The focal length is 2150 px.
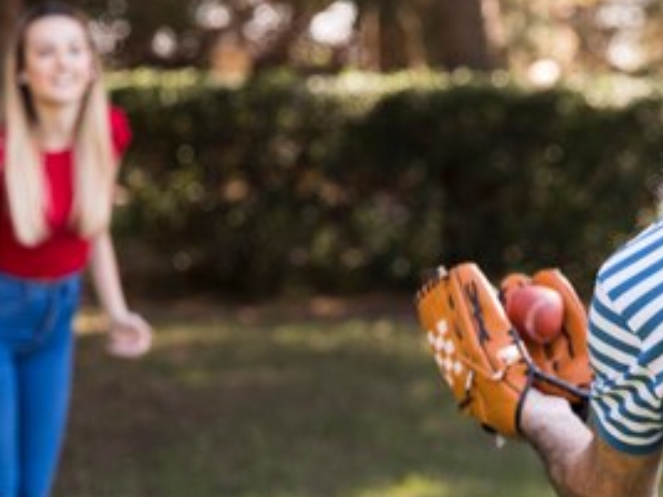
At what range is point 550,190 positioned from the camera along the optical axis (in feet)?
48.1

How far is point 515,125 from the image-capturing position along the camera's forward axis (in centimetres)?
1467

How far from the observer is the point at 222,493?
29.4 feet

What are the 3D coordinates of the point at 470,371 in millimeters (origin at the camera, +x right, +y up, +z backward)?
(202, -179, -3122)

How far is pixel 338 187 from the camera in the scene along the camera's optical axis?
49.6ft

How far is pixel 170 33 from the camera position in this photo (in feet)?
120

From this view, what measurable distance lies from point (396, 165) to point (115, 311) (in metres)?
8.94

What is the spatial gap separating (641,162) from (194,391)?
441 cm

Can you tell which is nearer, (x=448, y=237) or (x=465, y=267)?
(x=465, y=267)

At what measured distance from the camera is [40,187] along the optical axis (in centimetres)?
573

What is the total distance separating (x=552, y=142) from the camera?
1465 centimetres

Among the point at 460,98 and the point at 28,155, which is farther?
the point at 460,98

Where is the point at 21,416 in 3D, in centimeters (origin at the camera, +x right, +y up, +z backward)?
(-83, -45, -581)

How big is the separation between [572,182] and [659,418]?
39.7 feet

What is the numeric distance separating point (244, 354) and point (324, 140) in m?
2.49

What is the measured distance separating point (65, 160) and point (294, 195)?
923cm

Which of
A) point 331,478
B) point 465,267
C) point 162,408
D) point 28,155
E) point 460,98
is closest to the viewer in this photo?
point 465,267

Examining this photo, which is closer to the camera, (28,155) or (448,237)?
(28,155)

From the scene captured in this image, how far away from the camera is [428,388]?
1161 centimetres

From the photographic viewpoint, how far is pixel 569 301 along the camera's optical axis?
10.8 feet

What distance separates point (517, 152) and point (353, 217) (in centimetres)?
129

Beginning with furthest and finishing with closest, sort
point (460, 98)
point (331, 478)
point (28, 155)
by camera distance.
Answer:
point (460, 98) → point (331, 478) → point (28, 155)

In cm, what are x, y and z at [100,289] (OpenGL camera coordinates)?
(-65, -12, -612)
